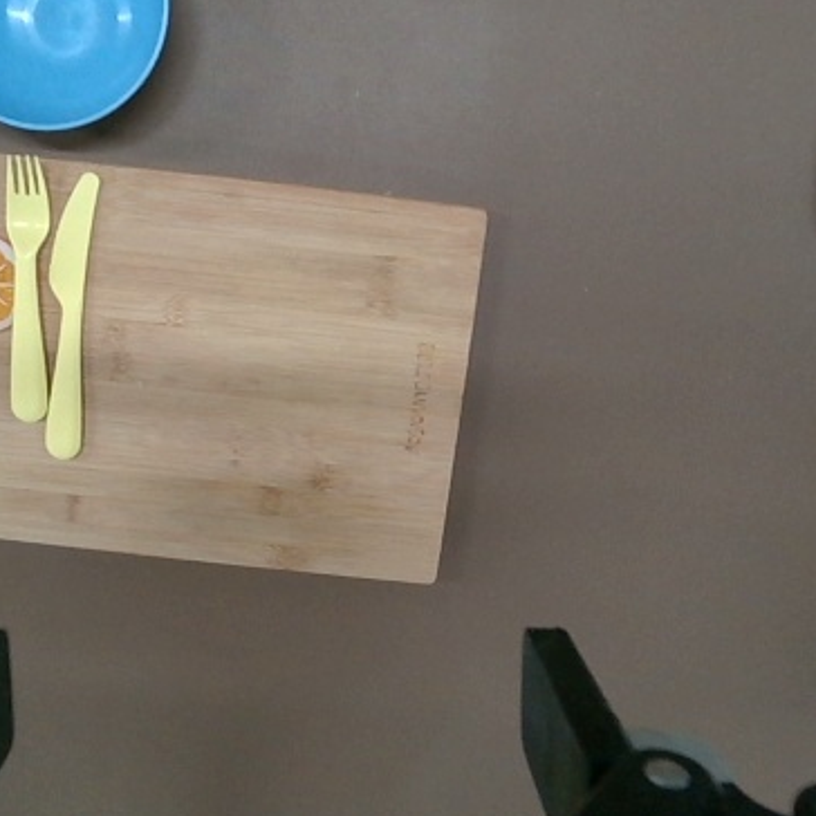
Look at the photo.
**Camera distance of the bamboo cutting board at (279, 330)?**
about 52.3 cm

**In the gripper's camera frame: up or down to point at the bamboo cutting board?**
up

